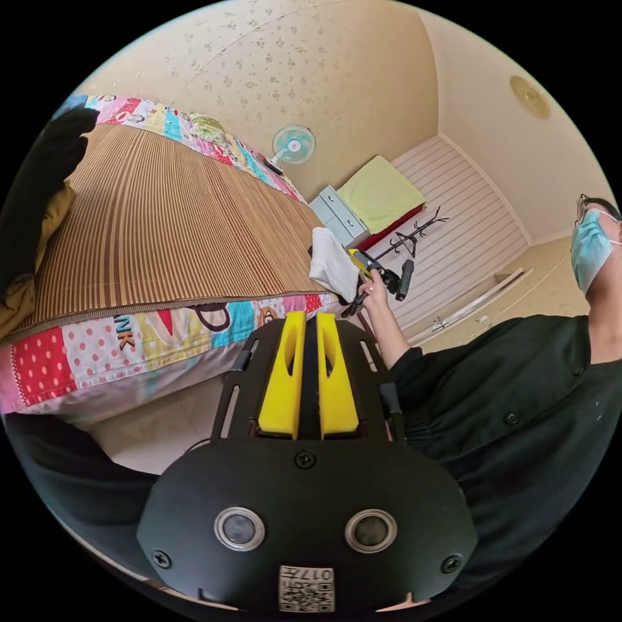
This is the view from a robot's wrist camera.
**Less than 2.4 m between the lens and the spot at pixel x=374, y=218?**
no

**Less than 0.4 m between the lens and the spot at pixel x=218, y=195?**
no

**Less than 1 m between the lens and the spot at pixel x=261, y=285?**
yes

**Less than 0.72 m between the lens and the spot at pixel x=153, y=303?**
yes

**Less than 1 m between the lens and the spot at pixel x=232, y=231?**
yes

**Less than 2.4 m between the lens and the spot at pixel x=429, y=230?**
no

